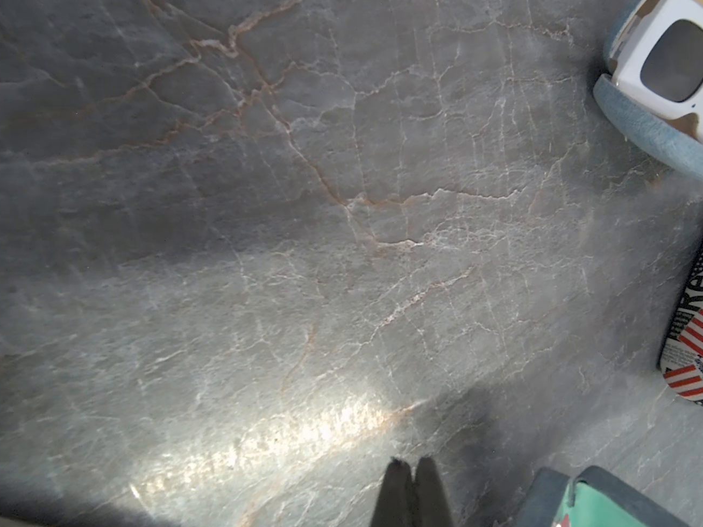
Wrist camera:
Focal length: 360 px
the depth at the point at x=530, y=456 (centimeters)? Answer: Approximately 22.4cm
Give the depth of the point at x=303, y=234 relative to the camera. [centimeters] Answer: Approximately 15.2cm
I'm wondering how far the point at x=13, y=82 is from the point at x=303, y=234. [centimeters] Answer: Approximately 9.1cm
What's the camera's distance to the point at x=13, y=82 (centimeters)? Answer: Approximately 11.9cm
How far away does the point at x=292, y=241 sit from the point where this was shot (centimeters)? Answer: Approximately 15.1cm
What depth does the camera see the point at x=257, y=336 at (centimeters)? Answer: Approximately 15.2cm
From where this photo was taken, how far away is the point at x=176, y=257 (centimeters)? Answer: Approximately 13.9cm
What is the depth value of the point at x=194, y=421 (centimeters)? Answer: Approximately 14.9cm
